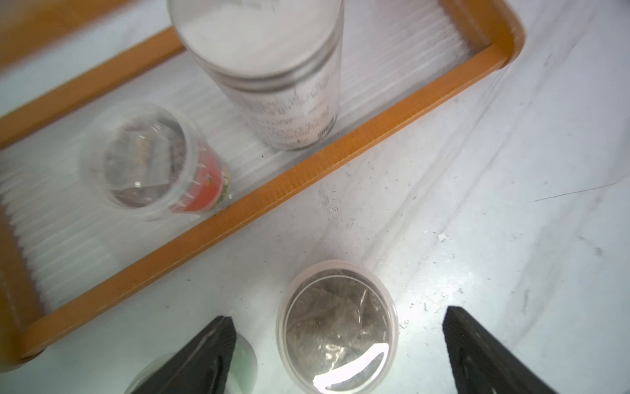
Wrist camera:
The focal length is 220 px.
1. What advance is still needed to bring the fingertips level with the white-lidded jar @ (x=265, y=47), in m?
Something like 0.054 metres.
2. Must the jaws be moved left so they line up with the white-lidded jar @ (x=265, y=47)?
Yes
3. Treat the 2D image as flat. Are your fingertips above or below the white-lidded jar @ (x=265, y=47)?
In the 2D image, the fingertips are below the white-lidded jar @ (x=265, y=47).
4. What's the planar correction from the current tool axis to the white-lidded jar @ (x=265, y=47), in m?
It's 0.026 metres to the left and 0.100 metres up in the gripper's frame.
